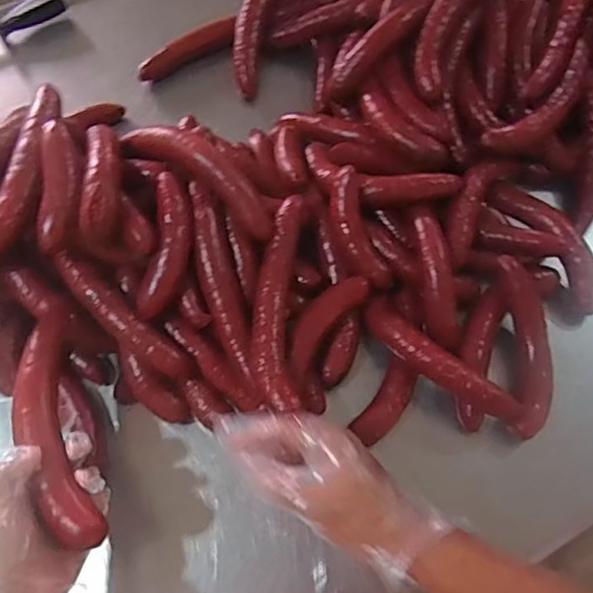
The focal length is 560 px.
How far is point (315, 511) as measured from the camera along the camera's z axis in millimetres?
452

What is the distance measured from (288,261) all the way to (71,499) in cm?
33.3

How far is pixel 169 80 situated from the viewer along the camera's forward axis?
89.5 centimetres

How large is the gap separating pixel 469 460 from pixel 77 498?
0.433 meters

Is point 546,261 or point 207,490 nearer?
point 207,490

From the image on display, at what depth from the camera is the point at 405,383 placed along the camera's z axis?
2.174 ft

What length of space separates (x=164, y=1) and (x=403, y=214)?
1.939 ft

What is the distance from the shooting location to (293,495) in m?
0.466

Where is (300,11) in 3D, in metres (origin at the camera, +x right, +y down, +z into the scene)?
(0.006, -0.447, 0.887)

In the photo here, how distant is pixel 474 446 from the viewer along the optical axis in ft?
2.201

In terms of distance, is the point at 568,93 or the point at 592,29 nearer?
the point at 568,93

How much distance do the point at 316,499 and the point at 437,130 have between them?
20.61 inches

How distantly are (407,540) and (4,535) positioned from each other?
12.71 inches

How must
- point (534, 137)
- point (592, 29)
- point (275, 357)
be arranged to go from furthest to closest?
1. point (592, 29)
2. point (534, 137)
3. point (275, 357)

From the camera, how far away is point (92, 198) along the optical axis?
576mm

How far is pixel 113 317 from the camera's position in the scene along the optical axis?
24.29 inches

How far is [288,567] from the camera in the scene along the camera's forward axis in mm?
618

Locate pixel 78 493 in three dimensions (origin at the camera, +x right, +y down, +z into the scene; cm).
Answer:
(-19.7, 17.8, 50.7)

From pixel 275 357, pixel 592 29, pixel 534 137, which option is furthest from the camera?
pixel 592 29

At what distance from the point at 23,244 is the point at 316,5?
0.583 meters

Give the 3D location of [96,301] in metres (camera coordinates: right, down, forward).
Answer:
(-0.220, 0.005, 0.620)

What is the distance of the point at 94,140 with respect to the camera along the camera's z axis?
0.634m
